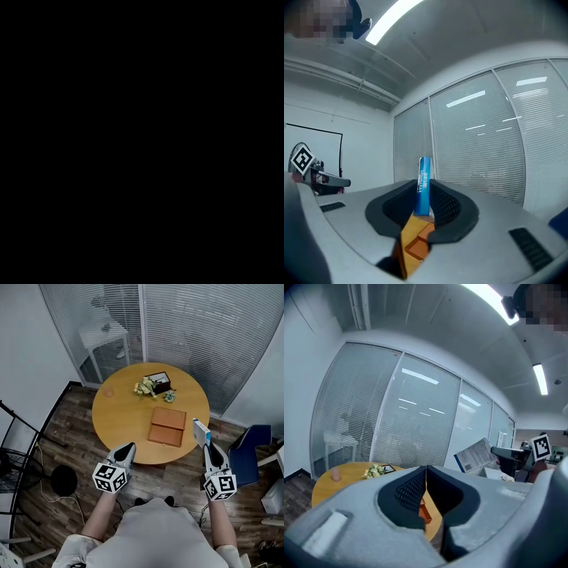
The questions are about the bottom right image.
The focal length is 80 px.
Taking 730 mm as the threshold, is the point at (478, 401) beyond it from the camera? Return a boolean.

True

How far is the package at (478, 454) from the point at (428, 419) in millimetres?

They're about 1008 mm apart.

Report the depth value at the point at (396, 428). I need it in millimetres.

I'd say 1094 mm.

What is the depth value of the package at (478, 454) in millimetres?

Depth: 258 mm.

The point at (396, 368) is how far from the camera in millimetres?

Looks like 1056 mm.

